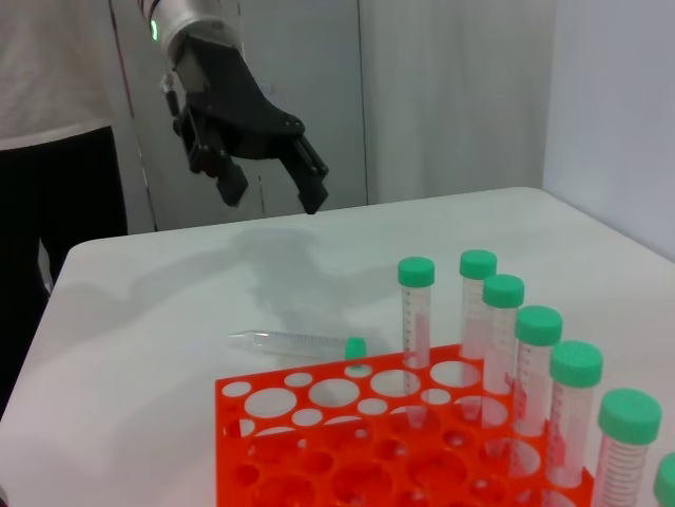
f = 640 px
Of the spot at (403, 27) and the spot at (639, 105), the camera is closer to the spot at (639, 105).
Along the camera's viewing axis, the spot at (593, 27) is 71.9 cm out.
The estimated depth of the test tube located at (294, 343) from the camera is 53.4 cm.
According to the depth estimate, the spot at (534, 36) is 104.6 cm from the camera.
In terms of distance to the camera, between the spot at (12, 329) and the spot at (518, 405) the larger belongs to the spot at (12, 329).
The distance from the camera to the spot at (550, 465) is 31.9 cm.
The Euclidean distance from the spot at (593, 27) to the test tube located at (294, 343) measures 49.3 cm.
